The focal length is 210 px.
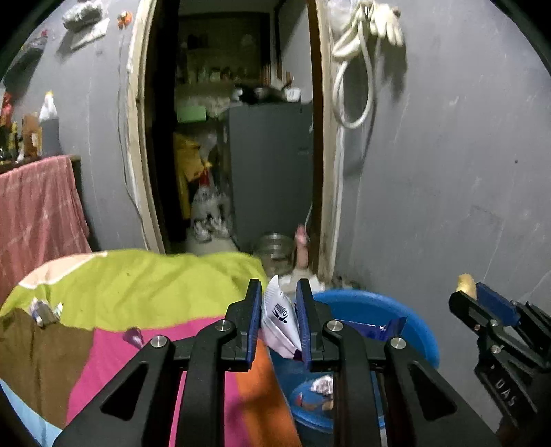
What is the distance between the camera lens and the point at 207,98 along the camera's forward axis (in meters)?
1.528

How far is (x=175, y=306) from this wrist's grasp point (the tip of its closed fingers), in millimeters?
136

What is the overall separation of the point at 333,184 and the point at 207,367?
82.1cm

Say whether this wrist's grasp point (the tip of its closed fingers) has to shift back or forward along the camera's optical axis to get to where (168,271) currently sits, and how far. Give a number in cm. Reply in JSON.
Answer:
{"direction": "forward", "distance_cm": 13.3}

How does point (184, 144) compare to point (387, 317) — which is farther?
point (184, 144)

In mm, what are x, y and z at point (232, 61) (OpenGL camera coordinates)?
(-404, 1564, -1437)

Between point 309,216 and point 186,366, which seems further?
point 309,216

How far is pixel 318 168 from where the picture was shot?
0.846m

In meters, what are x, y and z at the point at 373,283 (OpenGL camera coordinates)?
(0.408, -0.219, -0.803)

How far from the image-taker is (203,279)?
22.7cm

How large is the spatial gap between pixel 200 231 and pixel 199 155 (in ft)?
1.945

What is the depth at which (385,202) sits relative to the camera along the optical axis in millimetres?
685

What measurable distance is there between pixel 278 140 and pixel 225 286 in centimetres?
96.6

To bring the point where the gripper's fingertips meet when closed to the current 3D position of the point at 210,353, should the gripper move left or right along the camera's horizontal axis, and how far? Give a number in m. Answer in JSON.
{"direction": "left", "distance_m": 0.022}

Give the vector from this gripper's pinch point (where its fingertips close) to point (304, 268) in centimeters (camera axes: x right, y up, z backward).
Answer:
(14.8, -15.9, -97.2)

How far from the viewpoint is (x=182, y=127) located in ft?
4.898

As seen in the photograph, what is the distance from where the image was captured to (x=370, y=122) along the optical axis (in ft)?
2.179

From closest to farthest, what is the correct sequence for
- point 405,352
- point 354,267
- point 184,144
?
1. point 405,352
2. point 354,267
3. point 184,144

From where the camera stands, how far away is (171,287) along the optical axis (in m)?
0.222

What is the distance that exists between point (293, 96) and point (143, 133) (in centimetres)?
101.9

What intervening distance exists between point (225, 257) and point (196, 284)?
84mm

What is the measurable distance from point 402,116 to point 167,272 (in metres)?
0.739

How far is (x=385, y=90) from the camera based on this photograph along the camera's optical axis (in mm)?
534

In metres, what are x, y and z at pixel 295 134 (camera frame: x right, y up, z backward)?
(0.103, 0.521, -1.042)

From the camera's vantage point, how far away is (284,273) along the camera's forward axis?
1059 mm

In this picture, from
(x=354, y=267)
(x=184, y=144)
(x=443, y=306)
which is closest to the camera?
(x=443, y=306)

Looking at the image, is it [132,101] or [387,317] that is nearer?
[387,317]
